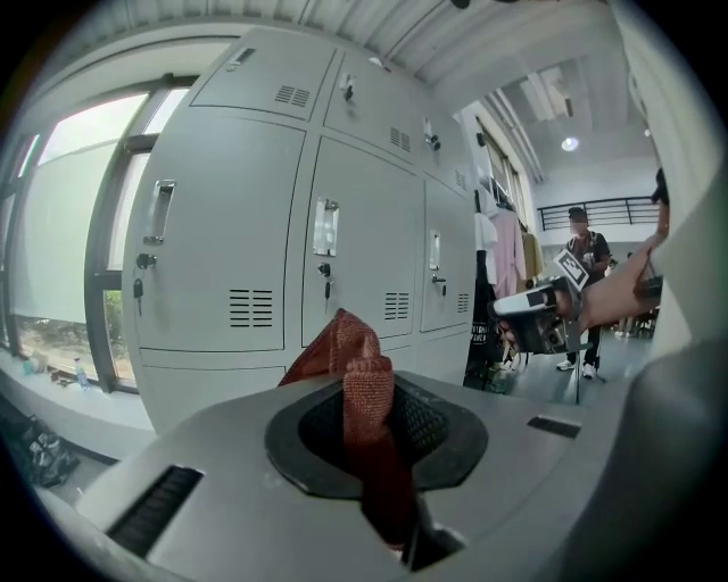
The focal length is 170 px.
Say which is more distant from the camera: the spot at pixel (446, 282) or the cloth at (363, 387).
the spot at pixel (446, 282)
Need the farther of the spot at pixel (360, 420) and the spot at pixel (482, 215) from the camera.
the spot at pixel (482, 215)
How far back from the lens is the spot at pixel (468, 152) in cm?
approximately 56.0 centimetres
